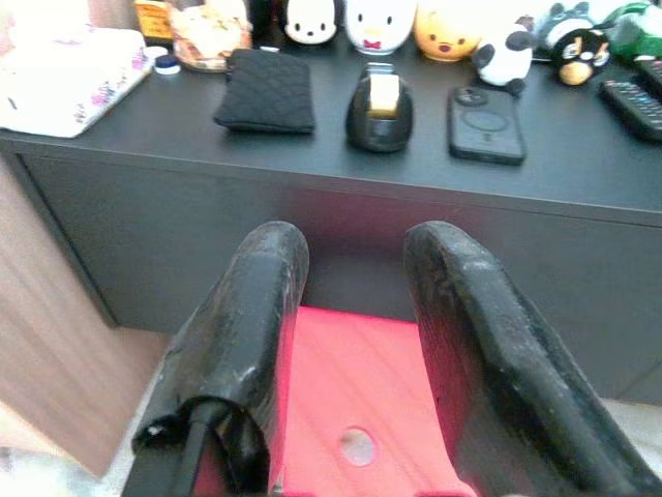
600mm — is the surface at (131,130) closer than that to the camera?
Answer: yes
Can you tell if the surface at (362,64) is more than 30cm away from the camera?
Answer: yes
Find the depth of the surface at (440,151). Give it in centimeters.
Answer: roughly 41.6cm
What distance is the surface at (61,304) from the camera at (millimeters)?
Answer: roughly 555mm
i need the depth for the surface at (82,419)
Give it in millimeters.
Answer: roughly 628mm
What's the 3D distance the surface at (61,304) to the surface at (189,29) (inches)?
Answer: roughly 15.5in
